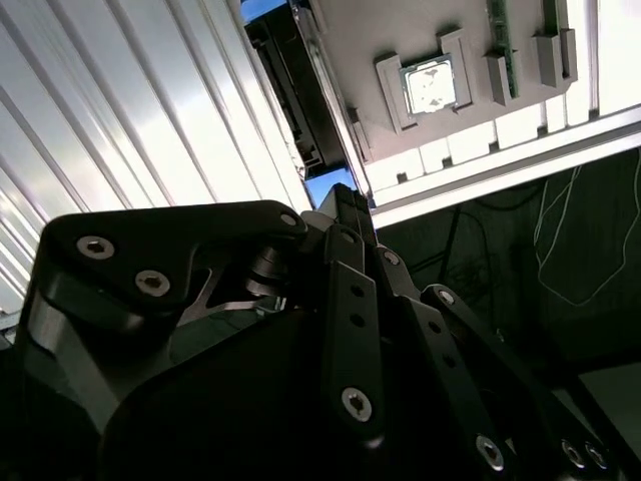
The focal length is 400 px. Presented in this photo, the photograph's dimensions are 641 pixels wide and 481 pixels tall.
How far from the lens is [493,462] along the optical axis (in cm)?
6.6

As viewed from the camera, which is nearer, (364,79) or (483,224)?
(364,79)

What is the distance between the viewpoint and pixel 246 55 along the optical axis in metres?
0.299

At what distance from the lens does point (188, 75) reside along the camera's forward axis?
1.002 ft

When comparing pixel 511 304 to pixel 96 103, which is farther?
pixel 511 304

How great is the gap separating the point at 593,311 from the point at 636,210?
425 mm

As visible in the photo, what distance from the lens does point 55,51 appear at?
0.974 feet

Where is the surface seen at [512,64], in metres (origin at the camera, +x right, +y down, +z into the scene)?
(0.133, -0.120, 0.270)

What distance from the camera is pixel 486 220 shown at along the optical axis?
131.3 cm

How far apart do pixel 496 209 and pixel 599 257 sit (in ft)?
1.513

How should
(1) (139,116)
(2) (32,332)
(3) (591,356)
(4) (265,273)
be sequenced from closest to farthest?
1. (2) (32,332)
2. (4) (265,273)
3. (1) (139,116)
4. (3) (591,356)

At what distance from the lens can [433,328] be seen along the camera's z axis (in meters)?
0.095

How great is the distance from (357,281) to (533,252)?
1477 millimetres

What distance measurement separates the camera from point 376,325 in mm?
88

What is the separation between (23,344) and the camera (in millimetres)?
77

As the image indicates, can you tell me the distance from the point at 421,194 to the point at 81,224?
31.2 centimetres

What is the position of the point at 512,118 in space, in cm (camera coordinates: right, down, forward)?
(15.7, -9.8, 32.1)

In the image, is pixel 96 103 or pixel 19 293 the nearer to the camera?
pixel 96 103

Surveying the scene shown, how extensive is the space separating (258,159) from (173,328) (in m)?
0.277

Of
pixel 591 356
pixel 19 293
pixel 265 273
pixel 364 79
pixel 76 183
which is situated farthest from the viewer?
pixel 591 356

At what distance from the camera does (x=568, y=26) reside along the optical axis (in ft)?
0.909

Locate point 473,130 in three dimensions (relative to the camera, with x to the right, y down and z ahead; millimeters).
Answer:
(127, -89, 326)

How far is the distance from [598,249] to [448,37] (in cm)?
143.4
